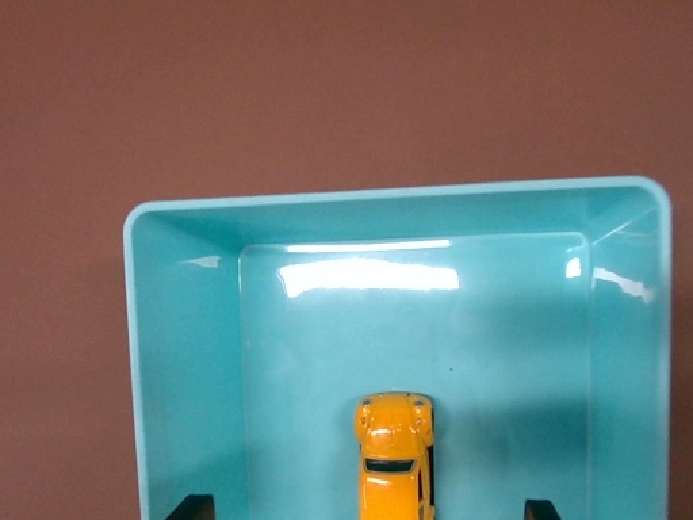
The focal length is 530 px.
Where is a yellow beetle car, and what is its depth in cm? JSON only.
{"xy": [391, 420], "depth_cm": 30.3}
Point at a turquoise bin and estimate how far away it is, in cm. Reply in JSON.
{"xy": [505, 301], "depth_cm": 31.9}
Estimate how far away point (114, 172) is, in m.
0.344
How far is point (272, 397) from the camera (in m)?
0.341
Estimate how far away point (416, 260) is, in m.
0.324
